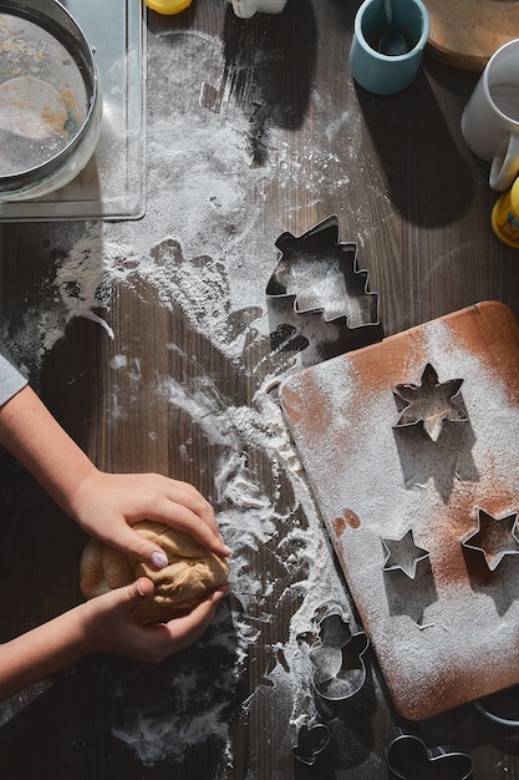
Actual length of the ball of dough, please. Use cm. 12.5 cm.
